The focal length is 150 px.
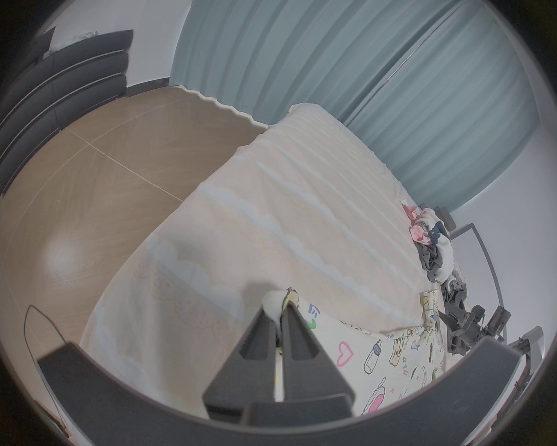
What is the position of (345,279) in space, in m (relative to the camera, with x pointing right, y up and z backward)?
(0.076, -0.064, -0.156)

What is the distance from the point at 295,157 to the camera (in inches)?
9.76

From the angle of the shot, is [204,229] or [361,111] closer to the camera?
[204,229]

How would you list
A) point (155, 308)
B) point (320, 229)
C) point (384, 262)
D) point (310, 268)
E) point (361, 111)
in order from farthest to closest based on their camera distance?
point (361, 111), point (384, 262), point (320, 229), point (310, 268), point (155, 308)

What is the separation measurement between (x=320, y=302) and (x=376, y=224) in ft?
0.787

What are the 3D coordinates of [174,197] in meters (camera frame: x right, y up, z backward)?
(-0.415, 0.099, -0.529)

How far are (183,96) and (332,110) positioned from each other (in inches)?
50.34

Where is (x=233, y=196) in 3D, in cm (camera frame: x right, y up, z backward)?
(-4.5, 2.6, -14.7)

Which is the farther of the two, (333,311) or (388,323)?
(388,323)

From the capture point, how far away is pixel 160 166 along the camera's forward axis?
0.553 m

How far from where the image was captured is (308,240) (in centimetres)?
16.1

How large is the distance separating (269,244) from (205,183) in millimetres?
98

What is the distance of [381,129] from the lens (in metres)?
0.939

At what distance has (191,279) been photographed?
9.1 centimetres

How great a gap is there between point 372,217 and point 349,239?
0.443 feet

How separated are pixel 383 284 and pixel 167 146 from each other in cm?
98.1

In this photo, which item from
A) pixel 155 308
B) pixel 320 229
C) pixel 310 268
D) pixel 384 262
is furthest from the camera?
pixel 384 262

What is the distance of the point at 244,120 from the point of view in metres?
1.125

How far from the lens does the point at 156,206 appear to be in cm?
47.4

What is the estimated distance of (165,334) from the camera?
65 millimetres

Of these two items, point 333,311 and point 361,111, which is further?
point 361,111

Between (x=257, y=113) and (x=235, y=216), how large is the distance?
1.378 meters

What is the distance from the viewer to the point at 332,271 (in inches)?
6.02
